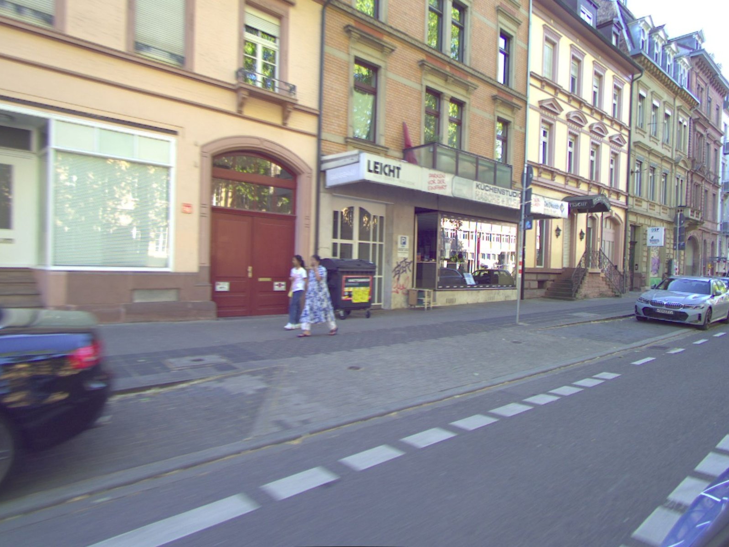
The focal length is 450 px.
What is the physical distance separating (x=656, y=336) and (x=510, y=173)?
22.5ft

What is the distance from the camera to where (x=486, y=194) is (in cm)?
1385

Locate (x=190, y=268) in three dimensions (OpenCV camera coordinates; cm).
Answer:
(-379, -11, 973)

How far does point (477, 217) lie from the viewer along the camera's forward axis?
1652 centimetres

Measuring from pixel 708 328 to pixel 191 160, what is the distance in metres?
14.2

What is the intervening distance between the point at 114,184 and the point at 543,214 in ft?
49.7

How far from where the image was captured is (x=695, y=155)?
32966 mm

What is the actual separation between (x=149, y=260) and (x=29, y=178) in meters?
2.64

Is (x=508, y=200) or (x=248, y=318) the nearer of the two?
(x=248, y=318)

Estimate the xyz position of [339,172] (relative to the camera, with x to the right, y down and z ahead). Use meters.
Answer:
(-0.62, -2.41, 11.21)

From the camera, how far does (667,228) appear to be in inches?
1065

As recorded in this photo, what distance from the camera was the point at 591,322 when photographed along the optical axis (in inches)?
493

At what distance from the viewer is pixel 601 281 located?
20.9m

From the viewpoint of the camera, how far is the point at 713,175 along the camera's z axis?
3613cm

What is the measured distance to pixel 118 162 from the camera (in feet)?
28.8

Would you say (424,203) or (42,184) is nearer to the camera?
(42,184)

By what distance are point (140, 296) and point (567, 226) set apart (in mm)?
18613

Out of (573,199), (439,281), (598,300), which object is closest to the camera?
(439,281)

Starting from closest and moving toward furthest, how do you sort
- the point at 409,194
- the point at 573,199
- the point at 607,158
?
1. the point at 409,194
2. the point at 573,199
3. the point at 607,158

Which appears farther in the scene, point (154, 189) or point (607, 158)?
point (607, 158)

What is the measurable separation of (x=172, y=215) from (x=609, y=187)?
892 inches

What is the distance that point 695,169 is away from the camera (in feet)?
109

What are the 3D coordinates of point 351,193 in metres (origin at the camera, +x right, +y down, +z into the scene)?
(-0.36, -2.16, 12.59)
